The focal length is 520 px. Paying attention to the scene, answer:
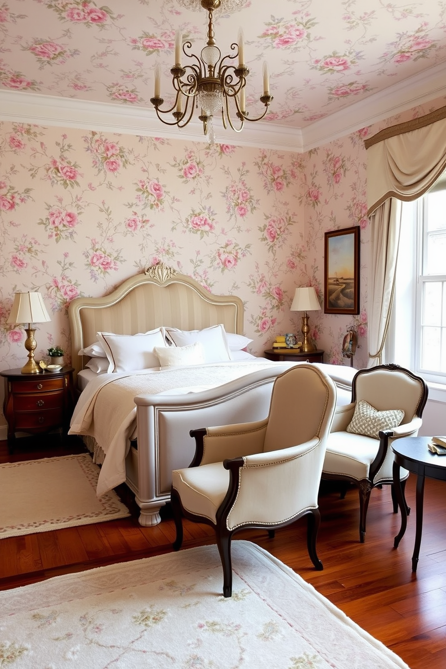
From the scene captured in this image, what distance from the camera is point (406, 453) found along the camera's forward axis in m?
2.48

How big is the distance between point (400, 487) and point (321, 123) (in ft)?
12.2

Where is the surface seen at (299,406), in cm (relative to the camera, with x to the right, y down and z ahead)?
(39, 37, 267)

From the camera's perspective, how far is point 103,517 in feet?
10.1

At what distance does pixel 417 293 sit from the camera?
14.4 ft

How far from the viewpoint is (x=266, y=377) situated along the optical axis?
319 cm

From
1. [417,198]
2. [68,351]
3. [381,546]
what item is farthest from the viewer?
[68,351]

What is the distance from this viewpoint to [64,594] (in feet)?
7.43

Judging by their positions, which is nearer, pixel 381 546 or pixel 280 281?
pixel 381 546

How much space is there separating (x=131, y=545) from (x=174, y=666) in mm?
970

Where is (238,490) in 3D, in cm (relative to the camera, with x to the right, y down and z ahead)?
(7, 66, 222)

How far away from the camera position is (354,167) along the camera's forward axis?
4809 mm

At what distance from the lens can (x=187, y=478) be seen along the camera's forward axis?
2.50 meters

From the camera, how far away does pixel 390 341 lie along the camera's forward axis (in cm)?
443

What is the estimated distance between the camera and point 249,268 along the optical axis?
5402 millimetres

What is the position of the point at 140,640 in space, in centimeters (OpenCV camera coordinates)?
(-31, 115, 196)

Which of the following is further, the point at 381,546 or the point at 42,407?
the point at 42,407

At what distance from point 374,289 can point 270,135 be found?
2.04 meters

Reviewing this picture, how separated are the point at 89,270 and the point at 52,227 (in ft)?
1.60

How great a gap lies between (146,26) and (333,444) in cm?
276

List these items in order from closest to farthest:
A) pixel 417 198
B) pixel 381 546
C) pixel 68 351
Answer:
pixel 381 546, pixel 417 198, pixel 68 351

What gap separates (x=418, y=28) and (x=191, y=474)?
3.03 metres

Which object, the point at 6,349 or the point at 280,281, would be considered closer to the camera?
the point at 6,349
